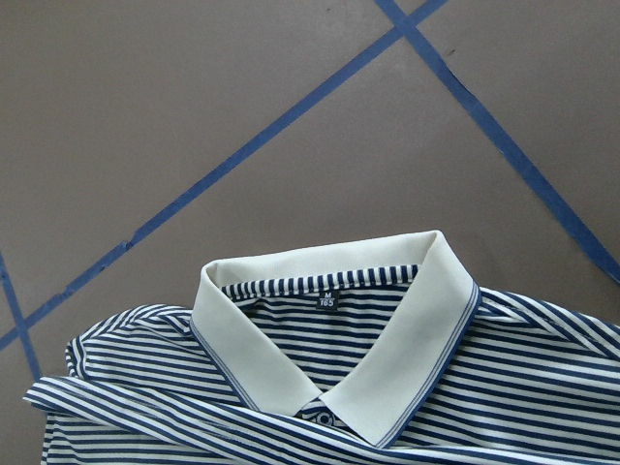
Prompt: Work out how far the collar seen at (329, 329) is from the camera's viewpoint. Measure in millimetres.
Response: about 287 mm

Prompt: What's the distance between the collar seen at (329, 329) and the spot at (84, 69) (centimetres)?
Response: about 33.0 cm

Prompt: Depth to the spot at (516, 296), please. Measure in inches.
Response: about 9.8 in

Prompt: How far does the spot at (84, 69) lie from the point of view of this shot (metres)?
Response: about 0.411 m

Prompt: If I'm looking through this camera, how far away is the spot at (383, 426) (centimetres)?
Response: about 26.1 cm

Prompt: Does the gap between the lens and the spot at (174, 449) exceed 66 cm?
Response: no

